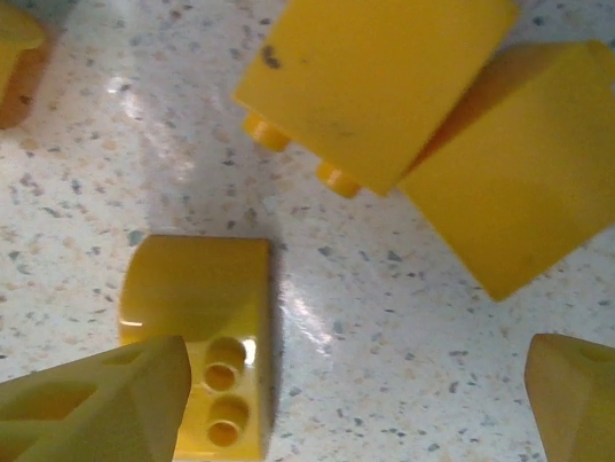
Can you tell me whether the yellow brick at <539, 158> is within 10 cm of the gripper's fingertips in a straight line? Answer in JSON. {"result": true}
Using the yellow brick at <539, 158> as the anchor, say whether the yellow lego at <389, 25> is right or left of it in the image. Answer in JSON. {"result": "left"}
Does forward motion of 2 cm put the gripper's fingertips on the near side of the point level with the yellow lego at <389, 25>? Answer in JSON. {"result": false}
